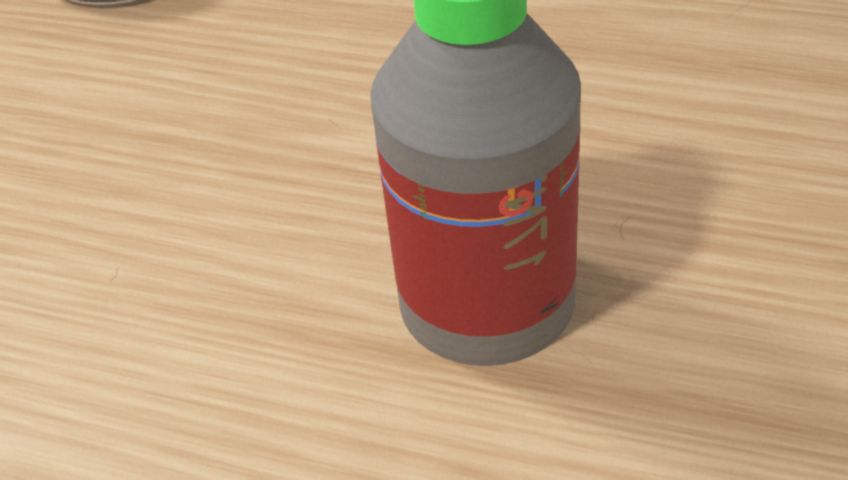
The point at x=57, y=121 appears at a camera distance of 47.2 centimetres.
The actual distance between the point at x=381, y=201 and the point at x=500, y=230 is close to 10.8 centimetres.
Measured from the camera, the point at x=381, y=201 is 42.3 centimetres away.
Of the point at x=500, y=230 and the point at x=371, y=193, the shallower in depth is the point at x=500, y=230.
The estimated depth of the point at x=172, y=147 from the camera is 45.4 centimetres.
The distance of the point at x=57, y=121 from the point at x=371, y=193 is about 14.2 centimetres.
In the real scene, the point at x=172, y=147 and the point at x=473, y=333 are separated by 16.6 centimetres, point to point.
